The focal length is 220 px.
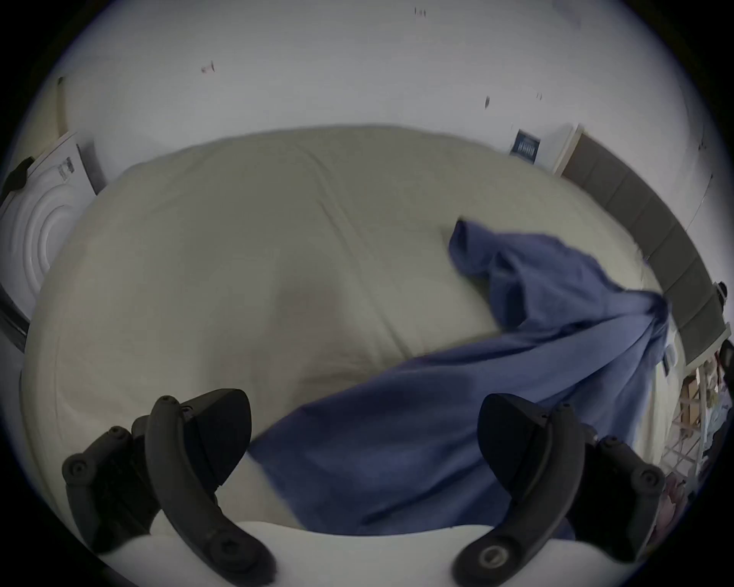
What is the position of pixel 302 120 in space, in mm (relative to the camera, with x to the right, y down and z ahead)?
(-214, -569, 541)

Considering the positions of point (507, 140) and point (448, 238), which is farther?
point (507, 140)

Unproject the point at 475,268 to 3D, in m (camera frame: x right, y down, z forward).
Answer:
(0.106, -0.025, 0.194)

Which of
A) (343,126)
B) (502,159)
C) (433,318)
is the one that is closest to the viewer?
(433,318)

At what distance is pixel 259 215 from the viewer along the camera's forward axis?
0.217m

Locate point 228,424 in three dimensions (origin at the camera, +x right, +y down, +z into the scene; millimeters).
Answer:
(-53, 50, 62)

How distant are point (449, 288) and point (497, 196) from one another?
289 mm

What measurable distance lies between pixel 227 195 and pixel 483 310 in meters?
0.339

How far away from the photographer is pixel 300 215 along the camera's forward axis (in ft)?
0.734

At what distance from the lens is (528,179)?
48.7cm

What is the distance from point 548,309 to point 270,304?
25.1 cm

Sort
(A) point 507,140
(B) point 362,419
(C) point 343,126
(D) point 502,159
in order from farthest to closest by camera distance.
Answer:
(A) point 507,140, (D) point 502,159, (C) point 343,126, (B) point 362,419

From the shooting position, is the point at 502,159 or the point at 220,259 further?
the point at 502,159

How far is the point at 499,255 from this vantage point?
0.191 meters

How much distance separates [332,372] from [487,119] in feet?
3.398

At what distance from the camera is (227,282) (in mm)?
163

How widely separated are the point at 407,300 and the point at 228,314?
14.5 centimetres

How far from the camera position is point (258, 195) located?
24.2 centimetres

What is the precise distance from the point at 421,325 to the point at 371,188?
0.206 m

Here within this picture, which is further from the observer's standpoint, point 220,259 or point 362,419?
point 220,259

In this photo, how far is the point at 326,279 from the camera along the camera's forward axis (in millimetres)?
177

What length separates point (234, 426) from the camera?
0.216 feet

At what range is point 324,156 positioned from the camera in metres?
0.336
